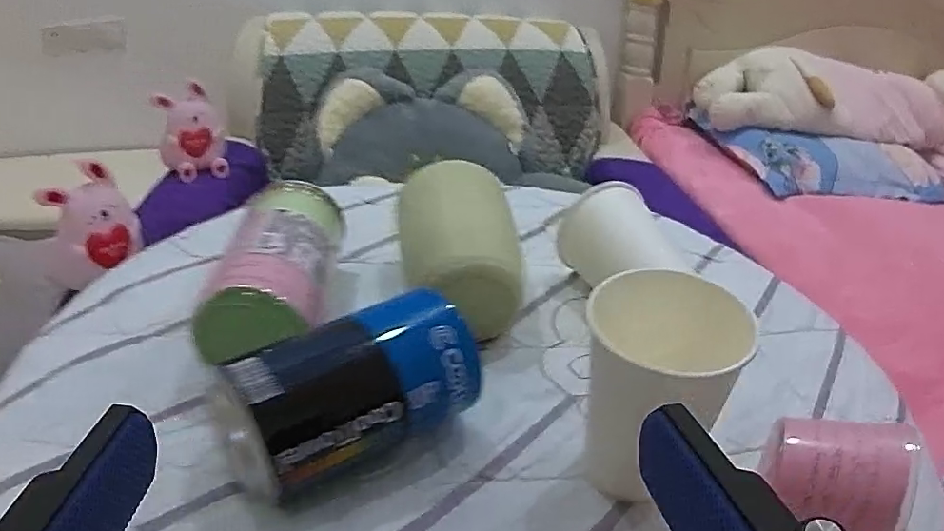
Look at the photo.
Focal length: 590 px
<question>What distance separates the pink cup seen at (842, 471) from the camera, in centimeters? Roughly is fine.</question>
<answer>17 cm.</answer>
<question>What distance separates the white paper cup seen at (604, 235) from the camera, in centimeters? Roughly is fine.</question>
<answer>35 cm.</answer>
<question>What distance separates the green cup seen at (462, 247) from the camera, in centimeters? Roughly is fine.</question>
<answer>32 cm.</answer>
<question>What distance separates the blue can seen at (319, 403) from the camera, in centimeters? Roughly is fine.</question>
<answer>22 cm.</answer>
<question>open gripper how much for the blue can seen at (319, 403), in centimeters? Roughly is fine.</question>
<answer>6 cm.</answer>
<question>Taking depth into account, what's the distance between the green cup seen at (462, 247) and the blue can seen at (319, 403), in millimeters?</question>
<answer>137 mm.</answer>
